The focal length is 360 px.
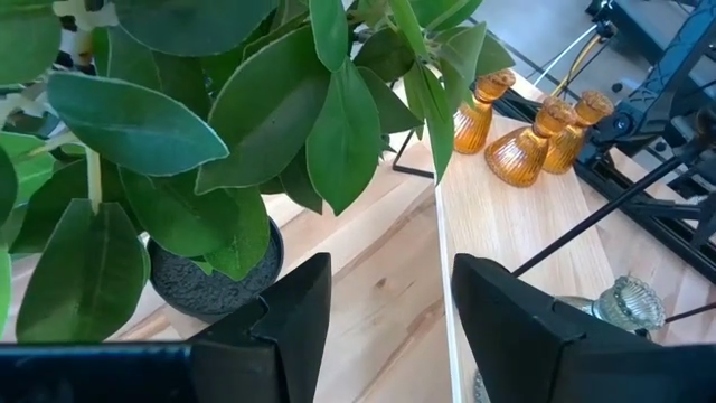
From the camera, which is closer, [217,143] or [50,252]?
[217,143]

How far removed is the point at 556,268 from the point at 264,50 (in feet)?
1.240

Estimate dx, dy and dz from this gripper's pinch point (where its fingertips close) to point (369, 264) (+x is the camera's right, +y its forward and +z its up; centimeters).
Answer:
(0.1, 37.4, -6.1)

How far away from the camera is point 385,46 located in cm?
14.9

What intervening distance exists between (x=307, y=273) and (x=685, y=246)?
833mm

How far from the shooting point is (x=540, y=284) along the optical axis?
35.3cm

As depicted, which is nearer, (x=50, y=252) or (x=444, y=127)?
(x=50, y=252)

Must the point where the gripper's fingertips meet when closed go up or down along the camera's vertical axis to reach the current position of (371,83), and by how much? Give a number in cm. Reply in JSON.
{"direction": "up", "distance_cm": 6.1}

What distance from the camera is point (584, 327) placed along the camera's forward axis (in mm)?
63

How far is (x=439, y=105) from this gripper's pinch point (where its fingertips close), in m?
0.070

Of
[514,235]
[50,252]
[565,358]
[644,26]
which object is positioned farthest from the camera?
[644,26]

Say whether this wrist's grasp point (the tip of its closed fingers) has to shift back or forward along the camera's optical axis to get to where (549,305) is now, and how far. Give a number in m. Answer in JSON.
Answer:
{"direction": "back", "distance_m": 0.038}

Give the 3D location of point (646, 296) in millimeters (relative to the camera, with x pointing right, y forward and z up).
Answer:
(207, 259, -66)

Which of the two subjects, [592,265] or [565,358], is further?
[592,265]

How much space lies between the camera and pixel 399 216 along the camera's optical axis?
1.773 ft

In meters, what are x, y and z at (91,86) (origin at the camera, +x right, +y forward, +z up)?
(-0.050, 0.066, 0.022)

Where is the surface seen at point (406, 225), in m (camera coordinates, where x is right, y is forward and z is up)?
(0.067, 0.534, -0.030)

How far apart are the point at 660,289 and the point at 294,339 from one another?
75.8 cm

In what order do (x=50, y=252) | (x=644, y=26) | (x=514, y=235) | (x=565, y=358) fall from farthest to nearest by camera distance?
(x=644, y=26), (x=514, y=235), (x=50, y=252), (x=565, y=358)

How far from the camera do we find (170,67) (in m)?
0.091

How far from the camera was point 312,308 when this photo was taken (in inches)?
3.14

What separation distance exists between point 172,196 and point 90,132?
0.040m

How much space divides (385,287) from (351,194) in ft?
1.214

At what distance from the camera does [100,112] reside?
6.8cm

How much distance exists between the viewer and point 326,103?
4.01 inches

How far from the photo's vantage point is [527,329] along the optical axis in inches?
2.67

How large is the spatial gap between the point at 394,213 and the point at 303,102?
1.486 ft
